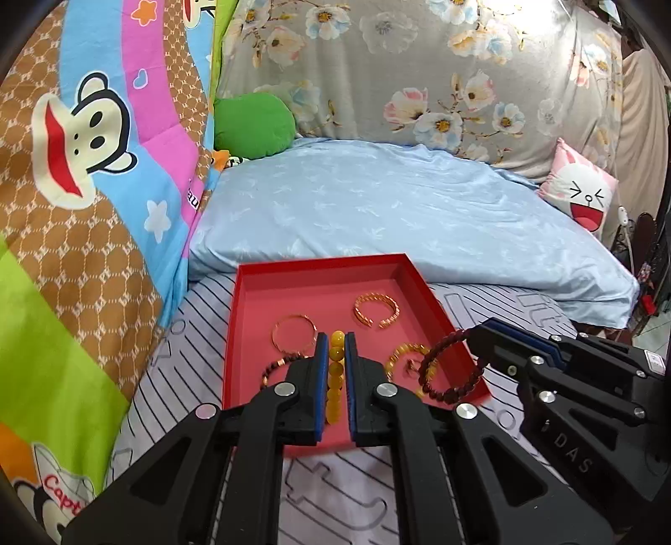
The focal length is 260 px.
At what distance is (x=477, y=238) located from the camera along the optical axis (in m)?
0.460

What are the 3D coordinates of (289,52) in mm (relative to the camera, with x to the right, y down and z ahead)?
(-176, -844, 711)

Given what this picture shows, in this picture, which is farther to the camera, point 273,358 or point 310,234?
point 310,234

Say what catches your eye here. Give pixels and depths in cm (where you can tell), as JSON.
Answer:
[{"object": "green cushion", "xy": [252, 126], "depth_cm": 75.7}, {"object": "floral cover", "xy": [420, 63], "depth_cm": 71.1}, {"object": "thin gold bangle", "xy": [292, 333]}, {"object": "light blue pillow", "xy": [399, 218], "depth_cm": 49.1}, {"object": "red tray", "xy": [320, 266], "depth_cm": 35.7}, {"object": "gold cuff", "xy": [376, 309], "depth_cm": 34.5}]

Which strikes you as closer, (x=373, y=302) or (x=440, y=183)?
(x=373, y=302)

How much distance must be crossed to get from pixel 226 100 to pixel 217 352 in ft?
2.873

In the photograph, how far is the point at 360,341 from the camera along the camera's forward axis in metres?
0.304

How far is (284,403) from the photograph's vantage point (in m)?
0.073

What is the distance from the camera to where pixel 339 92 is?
83.7cm

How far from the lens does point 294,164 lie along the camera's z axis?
0.744 meters

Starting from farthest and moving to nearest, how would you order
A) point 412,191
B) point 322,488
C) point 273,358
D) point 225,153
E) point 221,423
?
point 225,153 > point 412,191 > point 273,358 > point 322,488 > point 221,423

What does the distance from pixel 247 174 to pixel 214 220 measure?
0.913ft

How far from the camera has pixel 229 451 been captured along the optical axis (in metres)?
0.062

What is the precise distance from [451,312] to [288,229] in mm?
292

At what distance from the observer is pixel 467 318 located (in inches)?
13.24

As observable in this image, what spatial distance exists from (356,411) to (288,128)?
3.373 feet

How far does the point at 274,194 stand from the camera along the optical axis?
0.545 m

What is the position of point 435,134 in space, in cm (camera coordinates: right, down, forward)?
(43.6, -59.7, 94.5)
